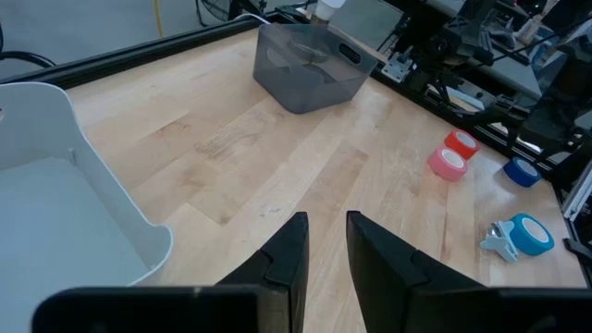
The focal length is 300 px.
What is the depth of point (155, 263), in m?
0.234
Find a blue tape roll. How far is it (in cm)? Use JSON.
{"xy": [531, 237], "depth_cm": 42.9}
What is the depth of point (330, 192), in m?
0.386
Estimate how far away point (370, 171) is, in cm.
44.5
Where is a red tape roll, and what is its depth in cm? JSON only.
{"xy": [459, 141], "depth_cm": 56.1}
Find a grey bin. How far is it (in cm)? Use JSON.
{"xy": [317, 84], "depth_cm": 44.1}
